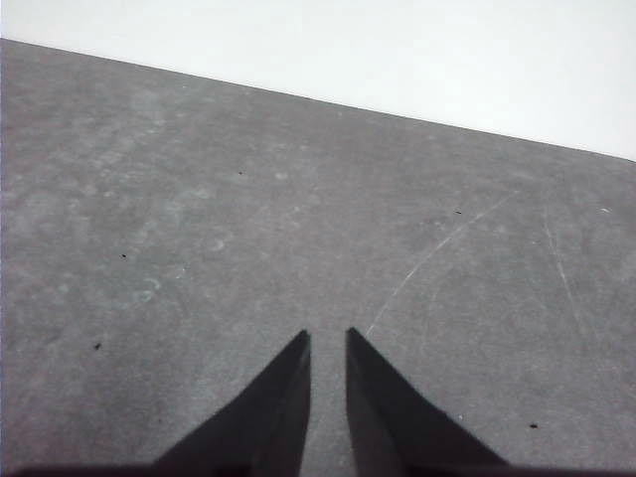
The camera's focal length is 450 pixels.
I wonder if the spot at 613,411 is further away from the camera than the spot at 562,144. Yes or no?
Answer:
No.
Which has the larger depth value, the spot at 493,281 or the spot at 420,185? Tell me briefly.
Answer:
Looks like the spot at 420,185.
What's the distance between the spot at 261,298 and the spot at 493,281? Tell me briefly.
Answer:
The distance is about 194 millimetres.
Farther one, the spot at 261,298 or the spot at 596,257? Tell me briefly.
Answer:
The spot at 596,257 is further away.
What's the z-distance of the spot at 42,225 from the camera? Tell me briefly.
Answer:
325 millimetres, roughly.
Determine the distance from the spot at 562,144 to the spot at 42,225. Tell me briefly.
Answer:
Close to 717 millimetres.
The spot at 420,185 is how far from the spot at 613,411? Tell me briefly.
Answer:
It comes to 291 millimetres.
